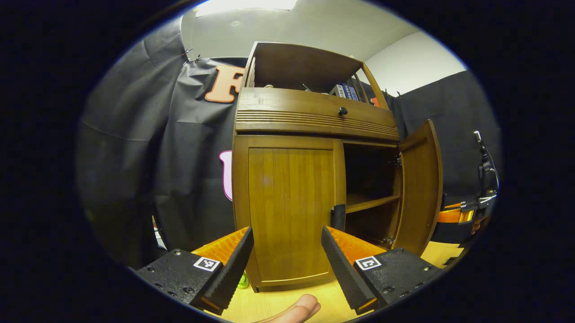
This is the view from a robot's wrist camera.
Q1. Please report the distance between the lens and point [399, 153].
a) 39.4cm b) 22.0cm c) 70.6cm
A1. a

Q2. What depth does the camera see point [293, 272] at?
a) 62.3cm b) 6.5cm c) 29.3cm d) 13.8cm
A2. c

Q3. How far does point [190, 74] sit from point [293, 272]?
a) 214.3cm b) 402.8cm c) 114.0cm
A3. c

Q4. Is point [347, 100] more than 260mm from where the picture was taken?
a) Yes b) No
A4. a

